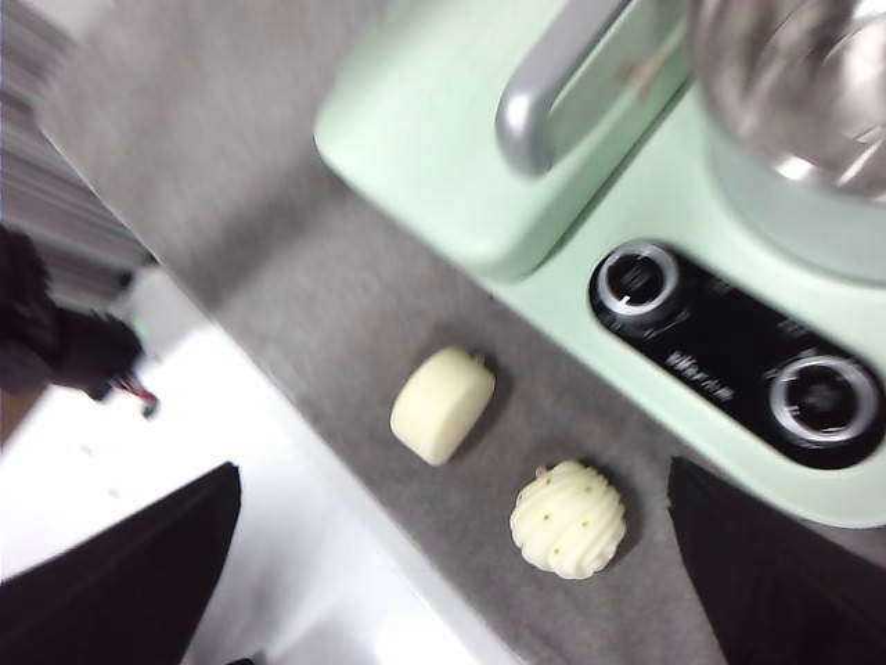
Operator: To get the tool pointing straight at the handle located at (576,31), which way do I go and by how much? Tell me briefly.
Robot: Jog 5.1 cm to the right and 9.4 cm up.
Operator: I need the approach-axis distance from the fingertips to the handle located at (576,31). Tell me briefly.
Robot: 18.8 cm more.
